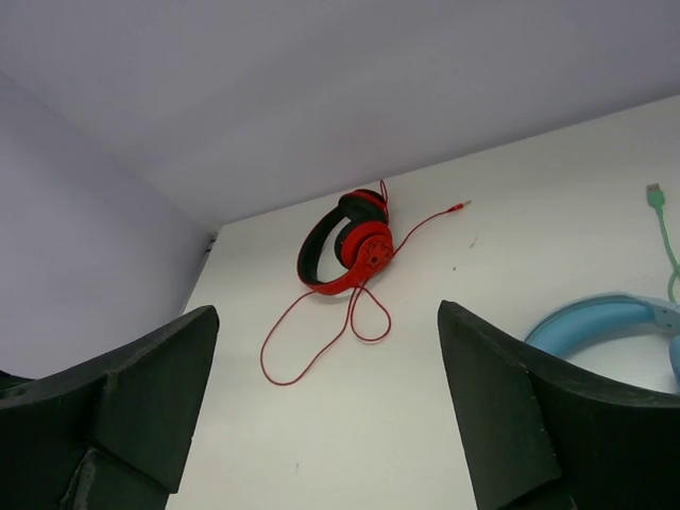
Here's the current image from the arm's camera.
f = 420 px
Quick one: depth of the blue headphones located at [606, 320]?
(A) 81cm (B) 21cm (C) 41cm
(C)

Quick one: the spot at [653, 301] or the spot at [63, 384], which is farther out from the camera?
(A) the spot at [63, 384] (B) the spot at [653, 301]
(B)

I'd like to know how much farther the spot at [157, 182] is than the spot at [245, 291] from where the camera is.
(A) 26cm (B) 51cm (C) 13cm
(C)

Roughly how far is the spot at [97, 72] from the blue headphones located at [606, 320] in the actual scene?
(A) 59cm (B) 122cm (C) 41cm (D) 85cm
(D)

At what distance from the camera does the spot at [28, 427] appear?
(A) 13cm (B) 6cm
(B)

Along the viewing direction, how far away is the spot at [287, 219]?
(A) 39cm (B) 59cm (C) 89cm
(C)

